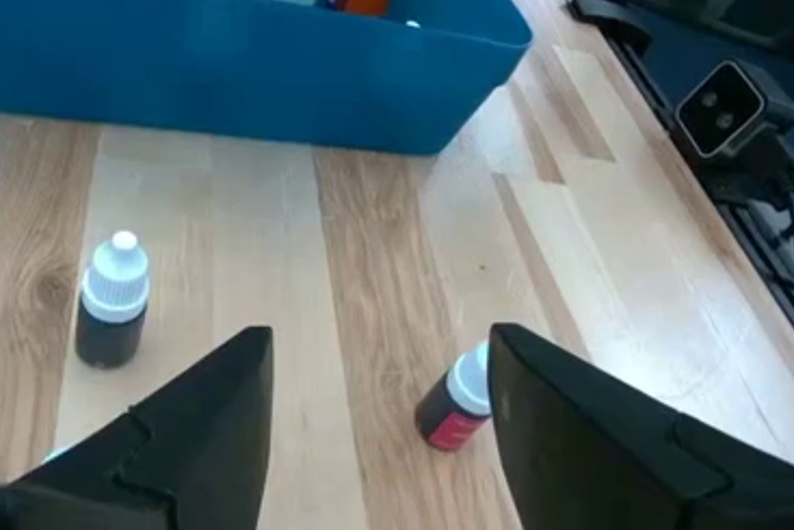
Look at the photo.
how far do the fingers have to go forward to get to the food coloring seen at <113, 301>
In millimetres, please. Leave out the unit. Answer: 76
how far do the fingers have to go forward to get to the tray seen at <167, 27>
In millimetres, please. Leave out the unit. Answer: 159
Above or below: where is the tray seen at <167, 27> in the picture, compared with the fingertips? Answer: Above.
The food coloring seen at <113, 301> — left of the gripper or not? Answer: Yep.
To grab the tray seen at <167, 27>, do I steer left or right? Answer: left
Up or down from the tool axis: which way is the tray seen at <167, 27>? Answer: up
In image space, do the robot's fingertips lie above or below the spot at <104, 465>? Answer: Above.
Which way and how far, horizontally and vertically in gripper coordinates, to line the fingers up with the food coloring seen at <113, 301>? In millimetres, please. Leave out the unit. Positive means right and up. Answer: (-67, -25)
